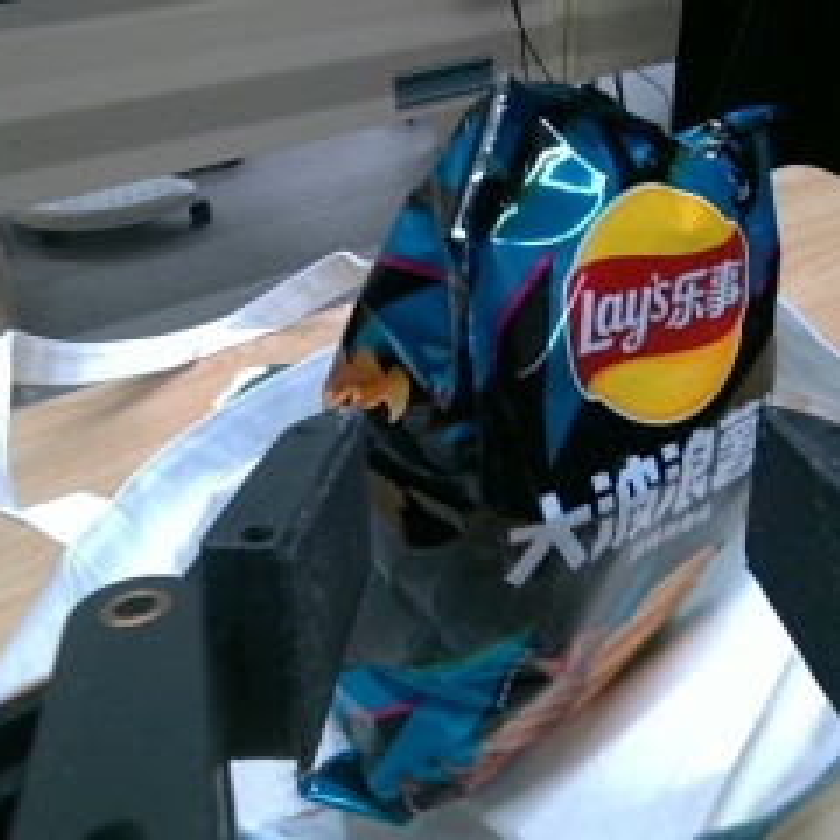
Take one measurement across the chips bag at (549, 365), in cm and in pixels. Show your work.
Actual size: about 16.9 cm
Endpoints: (527, 744), (567, 84)
Size in pixels = sqrt((567 - 527)^2 + (744 - 84)^2) = 661 px
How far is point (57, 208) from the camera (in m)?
1.64
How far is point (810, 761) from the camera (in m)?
0.19
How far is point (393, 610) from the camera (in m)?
0.19
